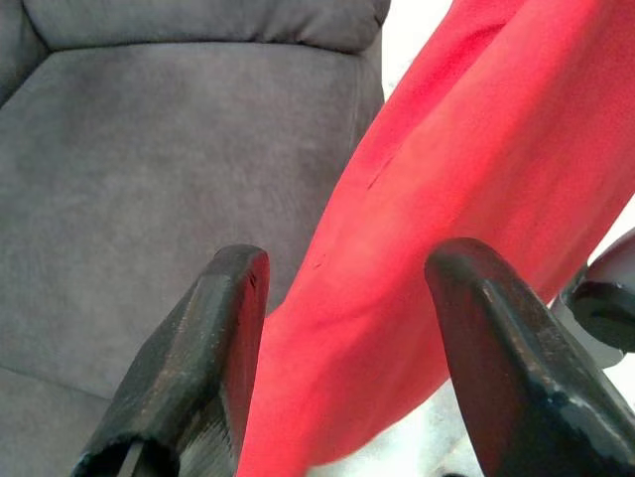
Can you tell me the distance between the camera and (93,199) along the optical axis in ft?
1.437

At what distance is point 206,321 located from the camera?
6.5 cm

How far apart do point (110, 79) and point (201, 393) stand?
0.613 m

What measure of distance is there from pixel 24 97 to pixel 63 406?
0.461 metres

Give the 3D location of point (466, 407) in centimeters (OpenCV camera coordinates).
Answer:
(2.9, 3.4, 7.9)

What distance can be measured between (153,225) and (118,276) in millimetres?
60

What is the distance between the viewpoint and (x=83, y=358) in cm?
37.1

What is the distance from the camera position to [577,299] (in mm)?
388

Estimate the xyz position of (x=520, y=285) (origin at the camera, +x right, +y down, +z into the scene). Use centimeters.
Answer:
(3.6, 0.9, 7.3)

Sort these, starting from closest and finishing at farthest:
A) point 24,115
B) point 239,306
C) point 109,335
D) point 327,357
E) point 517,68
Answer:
point 239,306 < point 517,68 < point 327,357 < point 109,335 < point 24,115

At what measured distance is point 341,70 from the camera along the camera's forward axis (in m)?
0.530

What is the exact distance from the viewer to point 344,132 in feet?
1.638

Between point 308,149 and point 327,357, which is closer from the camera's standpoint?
point 327,357

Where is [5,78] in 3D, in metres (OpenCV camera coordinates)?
(-0.458, -0.231, 0.584)

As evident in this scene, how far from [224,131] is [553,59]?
405 millimetres

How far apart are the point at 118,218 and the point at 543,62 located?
1.371 ft

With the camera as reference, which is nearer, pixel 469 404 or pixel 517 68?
pixel 469 404

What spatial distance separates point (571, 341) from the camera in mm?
62

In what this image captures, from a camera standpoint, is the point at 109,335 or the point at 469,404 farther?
the point at 109,335

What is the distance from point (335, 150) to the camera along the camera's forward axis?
48.2 cm

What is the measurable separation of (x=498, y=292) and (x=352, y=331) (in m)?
0.053

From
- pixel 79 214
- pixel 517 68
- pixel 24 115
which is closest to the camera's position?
pixel 517 68

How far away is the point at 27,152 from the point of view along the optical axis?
0.505m
